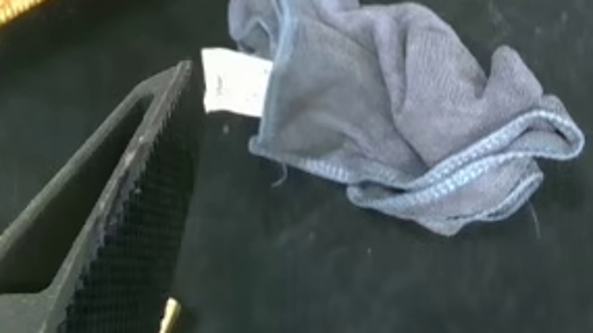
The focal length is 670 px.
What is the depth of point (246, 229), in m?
0.284
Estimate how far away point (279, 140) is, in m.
0.280
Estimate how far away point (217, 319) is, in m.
0.267
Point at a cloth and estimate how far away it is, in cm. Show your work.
Position in the image: (400, 100)
Edges: (229, 17), (538, 186)
Span in pixels = sqrt((538 - 229)^2 + (186 - 17)^2) = 352 px
Physical span ≈ 15.5 cm
Depth = focal length * physical span / span in pixels = 670 * 15.5 / 352 = 29.5 cm
